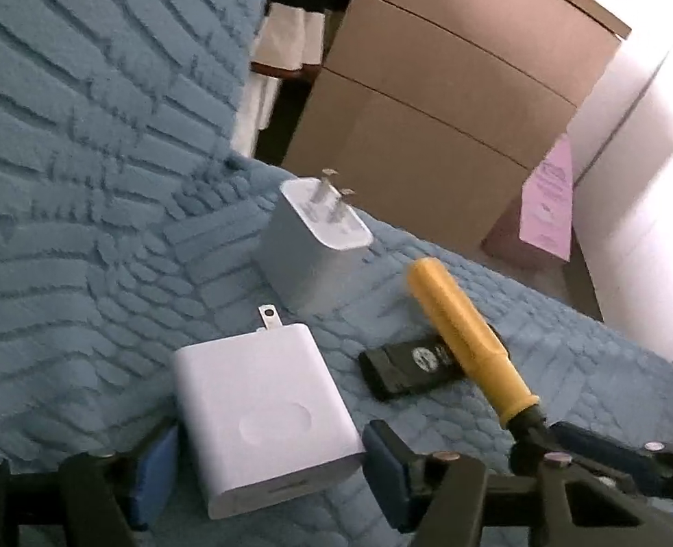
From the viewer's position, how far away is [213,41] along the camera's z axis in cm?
18.6

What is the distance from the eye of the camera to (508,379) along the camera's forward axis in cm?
20.4

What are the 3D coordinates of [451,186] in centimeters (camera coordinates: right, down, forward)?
(20.6, -15.5, 89.0)

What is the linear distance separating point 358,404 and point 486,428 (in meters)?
0.064

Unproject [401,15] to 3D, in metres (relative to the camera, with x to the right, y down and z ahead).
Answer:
(0.106, -0.387, 0.698)

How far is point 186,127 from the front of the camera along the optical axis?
0.200m

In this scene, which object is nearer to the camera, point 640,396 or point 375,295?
point 375,295

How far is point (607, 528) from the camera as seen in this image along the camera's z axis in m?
0.066

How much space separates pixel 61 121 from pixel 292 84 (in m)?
0.815

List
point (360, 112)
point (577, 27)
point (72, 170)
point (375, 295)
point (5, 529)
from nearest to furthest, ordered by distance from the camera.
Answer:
point (5, 529), point (72, 170), point (375, 295), point (577, 27), point (360, 112)

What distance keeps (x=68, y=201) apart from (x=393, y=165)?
2.540 ft

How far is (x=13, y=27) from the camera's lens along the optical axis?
0.263 ft

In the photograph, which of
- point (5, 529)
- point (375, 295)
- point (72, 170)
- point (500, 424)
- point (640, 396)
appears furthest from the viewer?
point (640, 396)

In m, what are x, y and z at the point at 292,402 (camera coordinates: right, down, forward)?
(-0.012, 0.036, 0.142)

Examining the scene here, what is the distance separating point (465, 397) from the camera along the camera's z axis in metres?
0.224

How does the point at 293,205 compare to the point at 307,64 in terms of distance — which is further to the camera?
the point at 307,64

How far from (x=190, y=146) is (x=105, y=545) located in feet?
0.591

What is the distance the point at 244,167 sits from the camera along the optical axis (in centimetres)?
27.1

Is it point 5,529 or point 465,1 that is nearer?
point 5,529

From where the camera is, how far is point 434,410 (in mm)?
212

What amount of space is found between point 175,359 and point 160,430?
0.029 m

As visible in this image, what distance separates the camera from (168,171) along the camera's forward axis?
0.204m

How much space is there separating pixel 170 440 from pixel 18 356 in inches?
2.19
